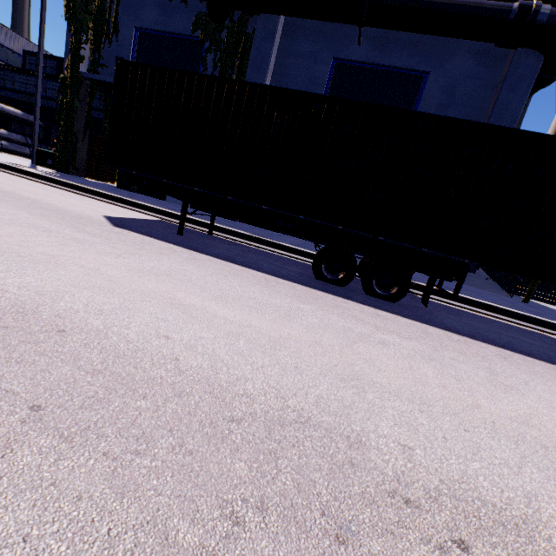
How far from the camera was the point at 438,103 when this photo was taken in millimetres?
11203

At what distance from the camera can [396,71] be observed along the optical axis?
1145 centimetres

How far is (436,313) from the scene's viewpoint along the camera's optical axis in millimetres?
5871

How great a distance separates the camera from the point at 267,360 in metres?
2.22

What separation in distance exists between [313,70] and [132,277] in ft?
42.8

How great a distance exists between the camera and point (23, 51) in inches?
1148

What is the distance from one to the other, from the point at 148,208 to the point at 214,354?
898cm

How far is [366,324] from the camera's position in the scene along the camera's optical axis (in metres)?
3.82

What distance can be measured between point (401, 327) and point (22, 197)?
8368mm

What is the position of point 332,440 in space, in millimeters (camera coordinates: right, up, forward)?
(304, -911, 1555)

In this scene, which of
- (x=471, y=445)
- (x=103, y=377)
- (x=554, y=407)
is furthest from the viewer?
(x=554, y=407)

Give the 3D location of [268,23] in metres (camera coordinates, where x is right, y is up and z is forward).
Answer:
(-0.39, 10.78, 11.75)

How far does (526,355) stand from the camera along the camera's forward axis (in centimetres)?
443

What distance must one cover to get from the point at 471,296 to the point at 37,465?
986 cm

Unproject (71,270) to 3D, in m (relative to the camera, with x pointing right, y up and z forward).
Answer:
(-2.19, 0.08, 2.95)

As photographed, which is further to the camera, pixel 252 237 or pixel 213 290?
pixel 252 237

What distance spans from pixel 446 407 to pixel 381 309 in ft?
9.03

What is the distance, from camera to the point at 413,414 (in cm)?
201

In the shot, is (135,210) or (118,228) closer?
(118,228)

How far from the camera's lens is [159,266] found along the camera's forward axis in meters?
3.93

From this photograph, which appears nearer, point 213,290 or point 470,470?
point 470,470

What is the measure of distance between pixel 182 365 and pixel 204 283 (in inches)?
76.1

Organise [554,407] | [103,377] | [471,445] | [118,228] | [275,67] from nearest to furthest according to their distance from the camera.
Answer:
[103,377], [471,445], [554,407], [118,228], [275,67]
